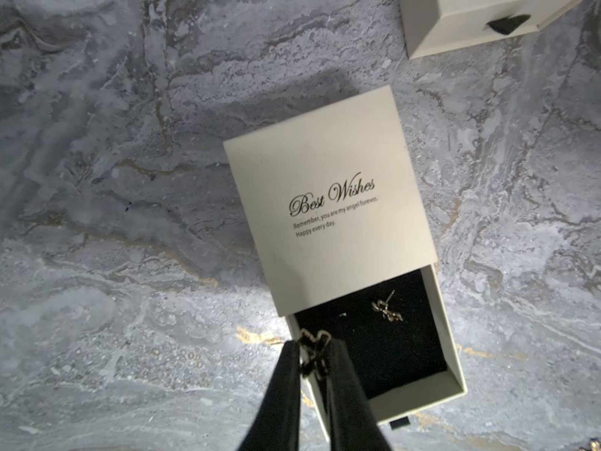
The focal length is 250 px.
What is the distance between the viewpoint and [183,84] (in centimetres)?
14.5

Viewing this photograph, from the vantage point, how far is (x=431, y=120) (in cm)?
14.2

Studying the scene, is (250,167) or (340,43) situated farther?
(340,43)

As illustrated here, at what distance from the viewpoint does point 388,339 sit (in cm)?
13.6

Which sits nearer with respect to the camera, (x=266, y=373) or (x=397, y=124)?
(x=397, y=124)

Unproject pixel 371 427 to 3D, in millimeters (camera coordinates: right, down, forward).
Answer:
(16, 43, 59)

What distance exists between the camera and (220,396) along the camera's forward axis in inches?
6.43

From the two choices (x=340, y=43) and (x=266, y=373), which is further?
(x=266, y=373)

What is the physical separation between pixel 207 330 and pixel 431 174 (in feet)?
0.528

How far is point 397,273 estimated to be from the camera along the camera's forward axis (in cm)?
11.5

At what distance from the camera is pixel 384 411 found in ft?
0.430

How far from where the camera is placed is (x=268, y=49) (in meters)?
0.142

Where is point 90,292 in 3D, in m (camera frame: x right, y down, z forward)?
(-0.124, 0.037, 0.160)

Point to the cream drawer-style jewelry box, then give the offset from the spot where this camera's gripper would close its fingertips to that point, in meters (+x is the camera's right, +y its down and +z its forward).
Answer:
(330,187), offset (0.008, -0.062, 0.015)

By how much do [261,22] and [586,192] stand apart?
216 millimetres

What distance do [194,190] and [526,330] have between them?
0.714 feet

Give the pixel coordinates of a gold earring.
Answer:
(313, 345)

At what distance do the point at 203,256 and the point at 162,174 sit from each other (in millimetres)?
50

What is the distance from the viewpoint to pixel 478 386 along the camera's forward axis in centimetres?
15.6
